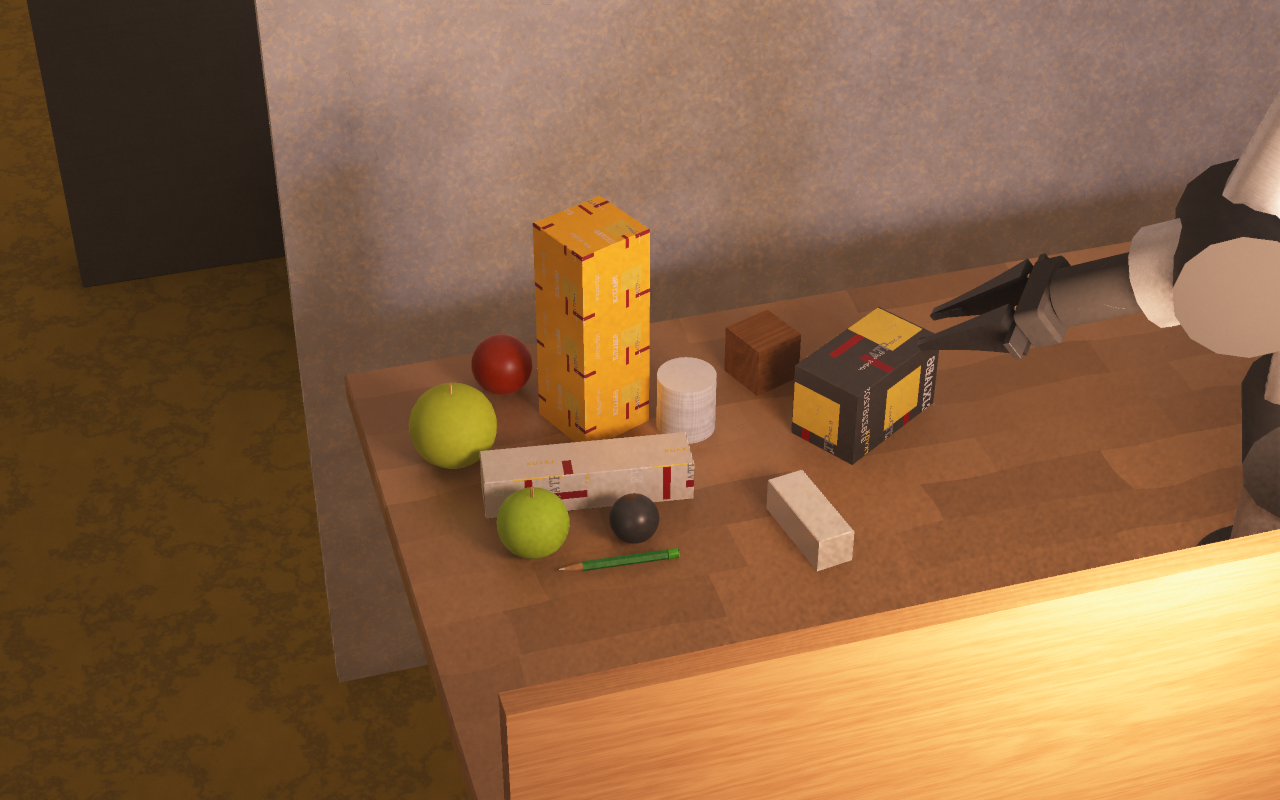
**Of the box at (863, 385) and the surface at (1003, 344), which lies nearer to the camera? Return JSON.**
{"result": "surface at (1003, 344)"}

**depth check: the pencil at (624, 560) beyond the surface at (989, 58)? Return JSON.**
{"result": false}

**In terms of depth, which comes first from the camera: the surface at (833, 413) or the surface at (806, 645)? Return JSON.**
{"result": "surface at (806, 645)"}

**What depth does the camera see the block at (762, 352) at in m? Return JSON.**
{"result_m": 1.89}

